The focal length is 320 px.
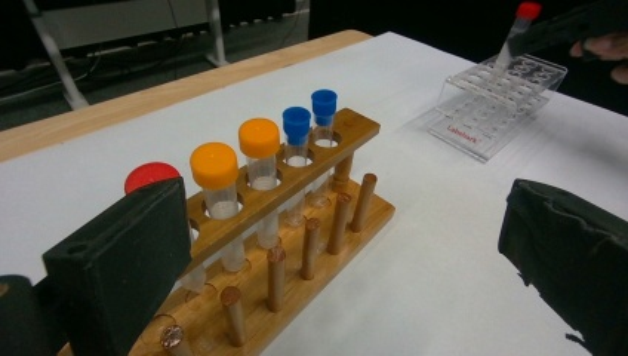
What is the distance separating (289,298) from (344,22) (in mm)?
1530

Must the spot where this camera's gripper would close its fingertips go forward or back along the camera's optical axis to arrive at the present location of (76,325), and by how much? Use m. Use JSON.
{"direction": "back", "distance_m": 0.056}

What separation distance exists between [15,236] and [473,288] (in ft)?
1.181

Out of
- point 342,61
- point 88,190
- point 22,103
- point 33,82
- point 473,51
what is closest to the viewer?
point 88,190

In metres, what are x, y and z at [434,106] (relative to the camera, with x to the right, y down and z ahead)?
(0.170, -0.102, 0.454)

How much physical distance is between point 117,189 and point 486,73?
1.360ft

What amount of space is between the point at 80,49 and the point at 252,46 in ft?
3.123

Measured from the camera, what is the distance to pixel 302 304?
0.219 meters

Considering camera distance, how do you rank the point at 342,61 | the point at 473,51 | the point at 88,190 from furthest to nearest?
the point at 473,51 → the point at 342,61 → the point at 88,190

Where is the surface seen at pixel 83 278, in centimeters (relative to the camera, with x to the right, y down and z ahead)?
(-3.9, 1.7, 5.3)

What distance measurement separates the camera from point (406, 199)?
313 mm

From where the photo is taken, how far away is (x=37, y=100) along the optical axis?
4.823 ft

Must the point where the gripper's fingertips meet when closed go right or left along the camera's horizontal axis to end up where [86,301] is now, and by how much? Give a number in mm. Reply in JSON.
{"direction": "left", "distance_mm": 49}

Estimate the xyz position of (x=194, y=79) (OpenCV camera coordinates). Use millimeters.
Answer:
(-186, -155, 501)

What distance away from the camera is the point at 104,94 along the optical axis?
5.060 feet

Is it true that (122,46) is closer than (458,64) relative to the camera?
No

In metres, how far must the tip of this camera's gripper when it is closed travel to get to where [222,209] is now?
0.076

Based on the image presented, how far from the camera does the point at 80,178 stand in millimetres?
301

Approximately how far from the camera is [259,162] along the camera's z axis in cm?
16.9

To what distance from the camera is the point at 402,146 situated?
0.376 metres

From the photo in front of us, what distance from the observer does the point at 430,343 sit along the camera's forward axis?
214 mm

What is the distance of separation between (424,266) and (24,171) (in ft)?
1.230

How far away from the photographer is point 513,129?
420 mm

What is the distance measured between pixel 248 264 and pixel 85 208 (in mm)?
162

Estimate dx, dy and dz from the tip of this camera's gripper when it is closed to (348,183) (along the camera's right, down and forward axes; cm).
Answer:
(2.3, -0.3, 18.7)

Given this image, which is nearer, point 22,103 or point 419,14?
point 419,14

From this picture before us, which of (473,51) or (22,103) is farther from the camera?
(22,103)
